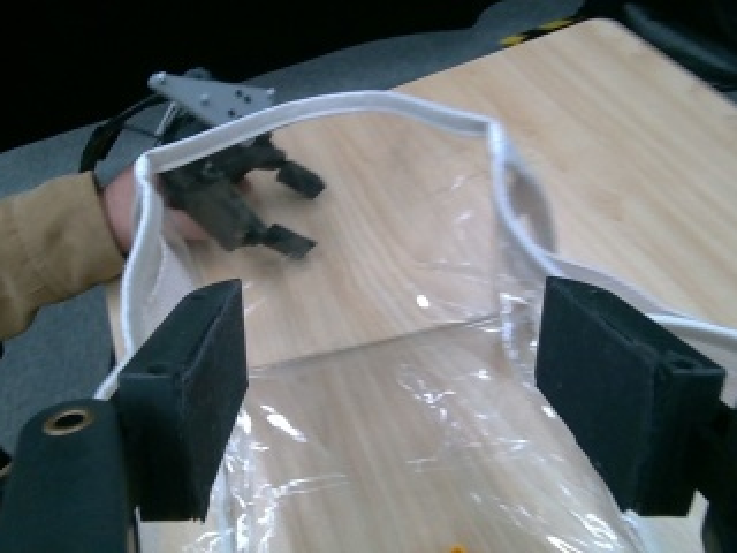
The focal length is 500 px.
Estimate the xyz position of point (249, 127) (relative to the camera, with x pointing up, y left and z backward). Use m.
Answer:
(0.075, 0.060, -0.251)

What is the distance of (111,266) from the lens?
384mm

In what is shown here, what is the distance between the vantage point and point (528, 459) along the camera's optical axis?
0.32 m

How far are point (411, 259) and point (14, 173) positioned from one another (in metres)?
1.46

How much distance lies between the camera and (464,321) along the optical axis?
375mm

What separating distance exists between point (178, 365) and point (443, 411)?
29.3 cm

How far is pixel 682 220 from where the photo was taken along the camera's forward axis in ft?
1.36

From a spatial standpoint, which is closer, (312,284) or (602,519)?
(602,519)

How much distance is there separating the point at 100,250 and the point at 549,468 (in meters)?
0.35

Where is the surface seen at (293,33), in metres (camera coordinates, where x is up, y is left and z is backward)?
(0.643, 0.198, -1.311)

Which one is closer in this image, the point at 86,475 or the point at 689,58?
the point at 86,475

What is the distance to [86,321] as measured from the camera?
1147 mm

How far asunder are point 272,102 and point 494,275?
0.21 metres

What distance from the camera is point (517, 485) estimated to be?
311 millimetres

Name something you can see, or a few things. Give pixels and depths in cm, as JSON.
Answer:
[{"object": "bag", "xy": [404, 404], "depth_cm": 34.3}]

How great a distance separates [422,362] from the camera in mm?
359

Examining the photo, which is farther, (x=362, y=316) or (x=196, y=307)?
(x=362, y=316)

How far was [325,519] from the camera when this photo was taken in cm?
30.5
